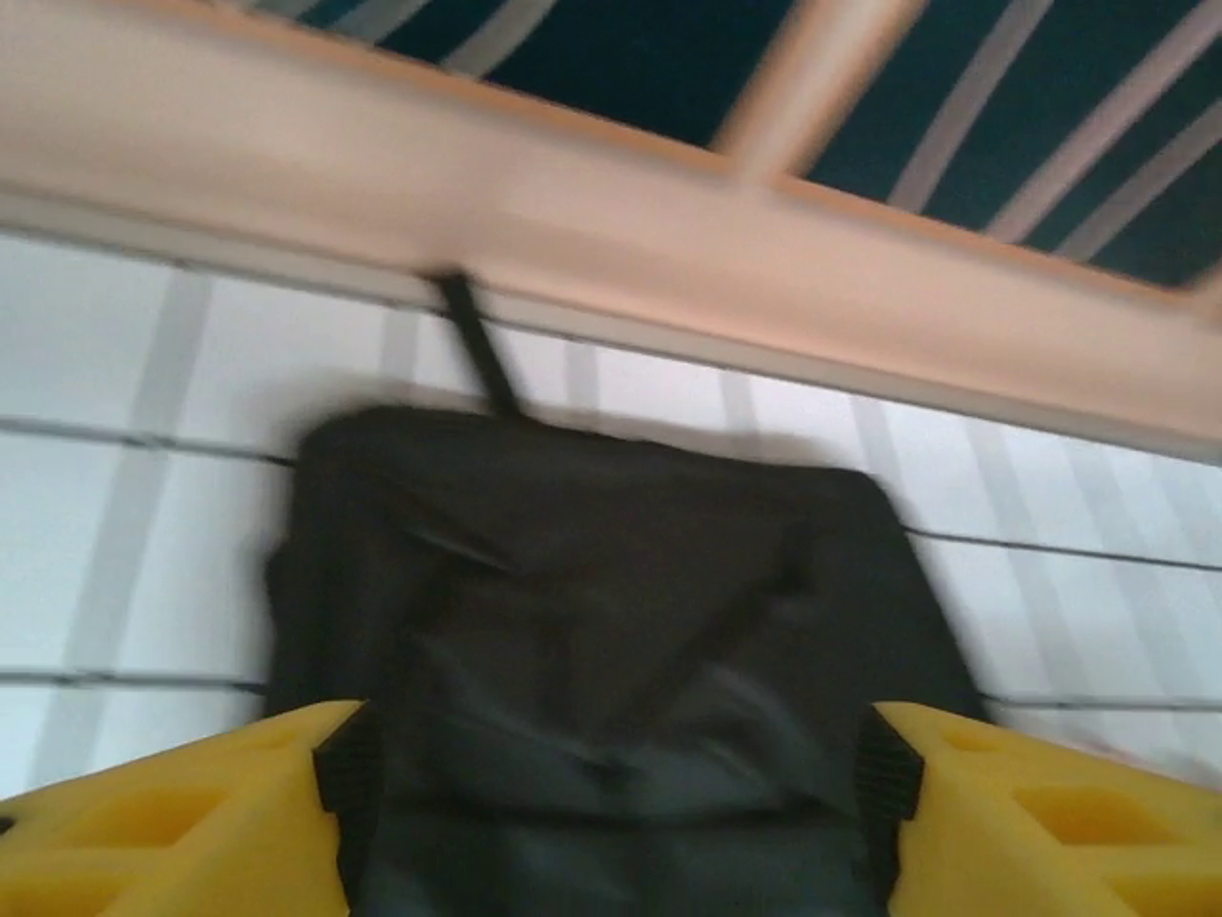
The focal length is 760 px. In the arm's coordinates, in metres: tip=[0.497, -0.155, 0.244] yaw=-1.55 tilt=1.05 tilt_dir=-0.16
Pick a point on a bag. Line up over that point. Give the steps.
Bag: pixel (621, 650)
Spot straight below the gripper: (444, 852)
Gap right in the picture ≈ 0.061 m
Gap up in the picture ≈ 0.073 m
Picture right, in the arm's axes = (cos(yaw), sin(yaw)) = (cos(-1.55), sin(-1.55)) = (0.021, -1.000)
Picture up, in the arm's axes = (-sin(yaw), cos(yaw)) = (1.000, 0.021)
Move = gap right × picture right + gap up × picture up = 0.061 × (0.021, -1.000) + 0.073 × (1.000, 0.021) = (0.074, -0.059) m
Goal = tip + move = (0.497, -0.155) + (0.074, -0.059) = (0.571, -0.214) m
Length of the move = √(0.074² + (-0.059)²) = 0.095 m
Lined up already (within 0.02 m)? 0.095 ≥ 0.02, so no
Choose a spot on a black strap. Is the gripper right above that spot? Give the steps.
Black strap: pixel (455, 291)
Spot straight below the gripper: (444, 852)
Gap right in the picture ≈ -0.021 m
Gap up in the picture ≈ 0.280 m
Picture right, in the arm's axes = (cos(yaw), sin(yaw)) = (cos(-1.55), sin(-1.55)) = (0.021, -1.000)
Picture up, in the arm's axes = (-sin(yaw), cos(yaw)) = (1.000, 0.021)
Move = gap right × picture right + gap up × picture up = -0.021 × (0.021, -1.000) + 0.280 × (1.000, 0.021) = (0.280, 0.027) m
Goal = tip + move = (0.497, -0.155) + (0.280, 0.027) = (0.777, -0.128) m
Length of the move = √(0.280² + 0.027²) = 0.281 m
Lined up (within 0.02 m)? 0.281 ≥ 0.02, so no
